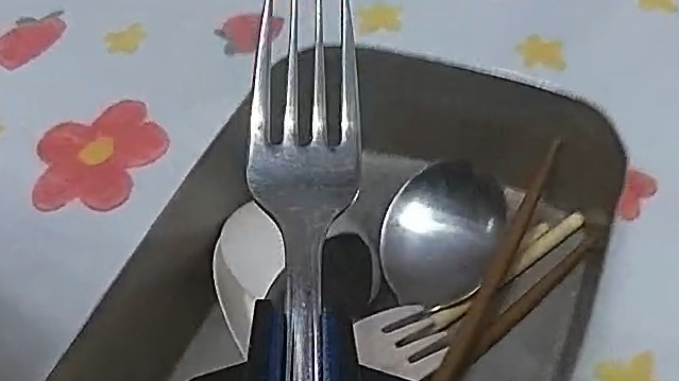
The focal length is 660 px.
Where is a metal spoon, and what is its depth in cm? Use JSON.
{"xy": [442, 225], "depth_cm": 19.8}
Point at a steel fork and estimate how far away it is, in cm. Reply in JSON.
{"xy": [283, 182], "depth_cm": 14.5}
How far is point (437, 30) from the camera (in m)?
0.30
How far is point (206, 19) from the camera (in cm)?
34.3
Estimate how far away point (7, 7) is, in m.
0.40
